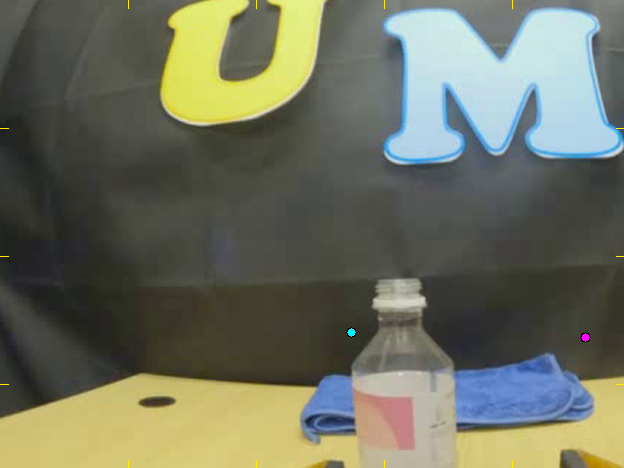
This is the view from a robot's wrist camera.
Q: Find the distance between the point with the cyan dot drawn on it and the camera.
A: About 69.1 centimetres
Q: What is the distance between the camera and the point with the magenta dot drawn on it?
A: About 59.5 centimetres
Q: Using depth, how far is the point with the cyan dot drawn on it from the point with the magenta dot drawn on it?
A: About 36.0 centimetres
